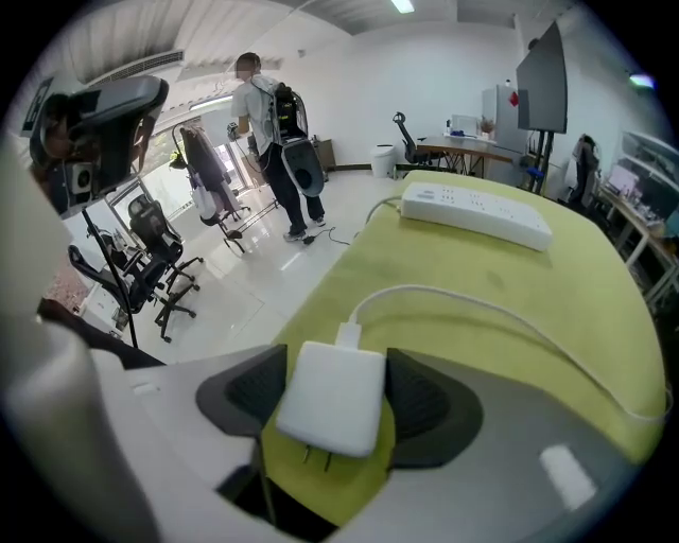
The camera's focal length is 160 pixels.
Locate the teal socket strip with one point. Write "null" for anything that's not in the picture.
null

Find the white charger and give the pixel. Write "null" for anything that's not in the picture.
(x=329, y=399)

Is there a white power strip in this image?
yes

